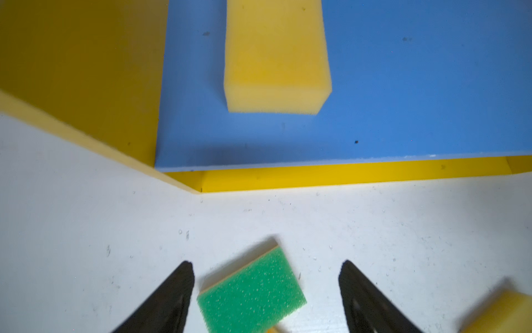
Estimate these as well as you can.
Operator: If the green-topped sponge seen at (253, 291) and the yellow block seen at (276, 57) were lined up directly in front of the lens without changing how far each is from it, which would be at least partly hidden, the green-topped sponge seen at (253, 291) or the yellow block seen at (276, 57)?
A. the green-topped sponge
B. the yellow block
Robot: A. the green-topped sponge
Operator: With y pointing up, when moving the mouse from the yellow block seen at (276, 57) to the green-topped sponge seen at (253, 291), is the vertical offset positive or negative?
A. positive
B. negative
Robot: B. negative
